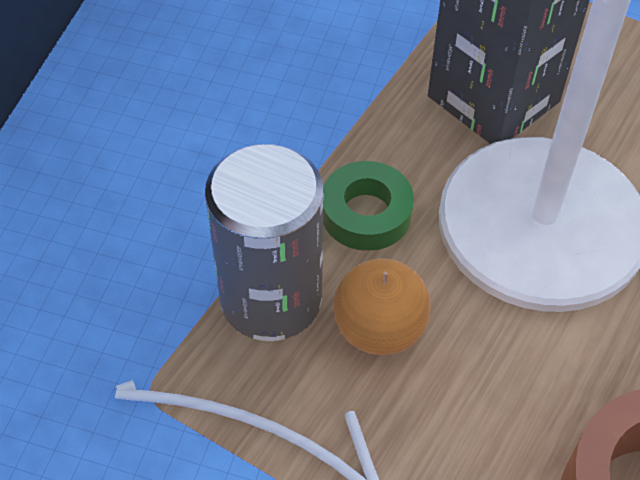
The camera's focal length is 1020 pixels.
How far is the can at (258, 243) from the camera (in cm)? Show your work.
Real size ≈ 6.3 cm
Edges: (212, 243), (322, 243)
Size in the image = 322 − 212 = 110 px
Depth = focal length × real size ÷ size in the image = 1020 × 6.3 ÷ 110 = 58.4 cm
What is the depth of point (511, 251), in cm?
67.2
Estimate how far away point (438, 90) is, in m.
0.753
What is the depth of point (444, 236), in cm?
68.3
